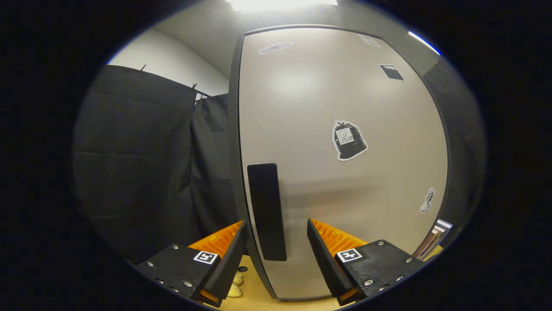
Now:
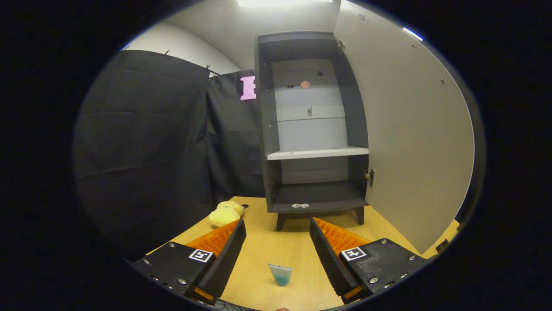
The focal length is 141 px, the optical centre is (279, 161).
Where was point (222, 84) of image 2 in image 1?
[210, 111]
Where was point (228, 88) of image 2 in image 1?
[217, 117]
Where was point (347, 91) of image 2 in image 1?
hidden
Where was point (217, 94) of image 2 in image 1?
[203, 125]
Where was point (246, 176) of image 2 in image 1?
hidden
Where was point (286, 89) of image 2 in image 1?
hidden
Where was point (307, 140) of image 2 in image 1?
hidden
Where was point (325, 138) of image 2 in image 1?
hidden
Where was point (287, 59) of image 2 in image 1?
hidden
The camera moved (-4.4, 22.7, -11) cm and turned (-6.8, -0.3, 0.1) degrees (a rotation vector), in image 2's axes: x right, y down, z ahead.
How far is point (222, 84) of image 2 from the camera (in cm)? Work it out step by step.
Same point in image 1: (210, 111)
Lens distortion: too large to triangulate
Depth ≈ 108.2 cm
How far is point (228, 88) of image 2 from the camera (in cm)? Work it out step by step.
Same point in image 1: (217, 117)
Lens distortion: too large to triangulate
Depth ≈ 108.1 cm
